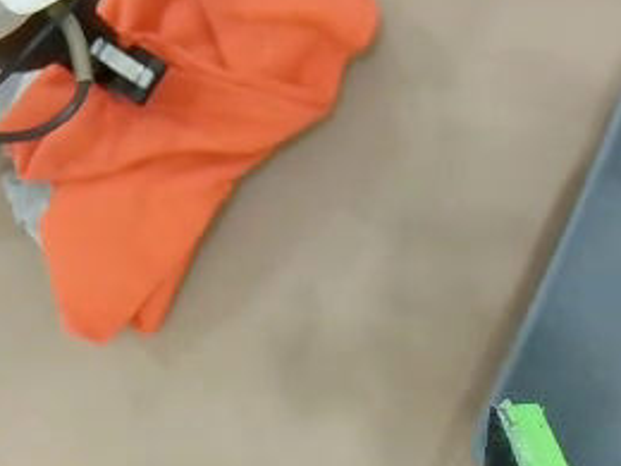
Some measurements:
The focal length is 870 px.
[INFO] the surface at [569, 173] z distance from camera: 56.1 cm
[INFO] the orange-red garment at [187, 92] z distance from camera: 52.3 cm
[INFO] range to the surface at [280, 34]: 53.2 cm
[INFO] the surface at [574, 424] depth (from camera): 54.1 cm
